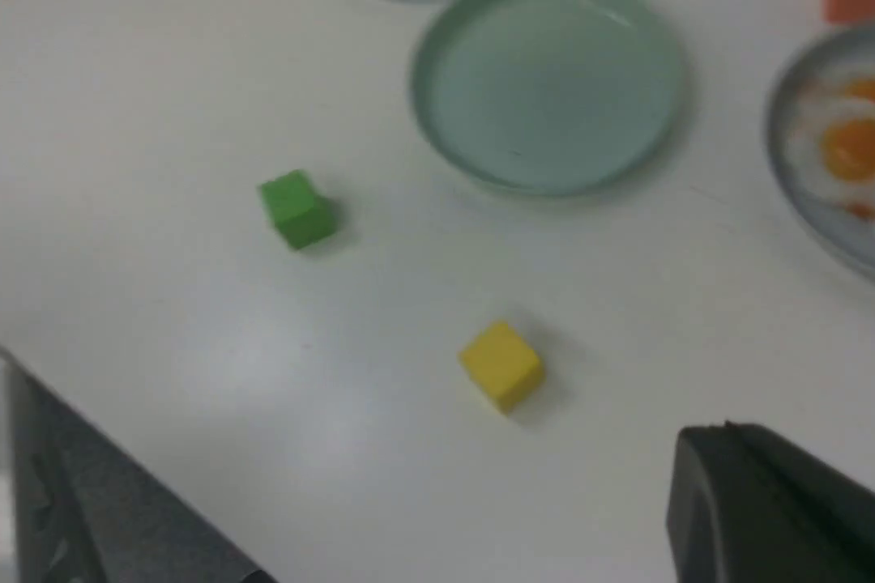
Is the width of the yellow cube near [500, 365] larger than 0.1 m?
Nope
If someone slid the yellow cube near [500, 365] over to the green cube near [295, 209], would it travel up or down in the frame?
Up
On the screen, to get to the grey plate near [839, 238], which vertical direction does the yellow cube near [500, 365] need to take?
Up
The green cube near [295, 209] stays where it is. Does the grey plate near [839, 238] need to be moved left or right to reach it?
Left
To drag the largest fried egg near [858, 150] across to the grey plate near [839, 238], does it go up or down in the image?
Down
At a 0.08 m opening, is the green cube near [295, 209] too wide for the gripper fingers?
Nope
Getting the yellow cube near [500, 365] to the green cube near [295, 209] means moving it which way on screen, right or left?
Left
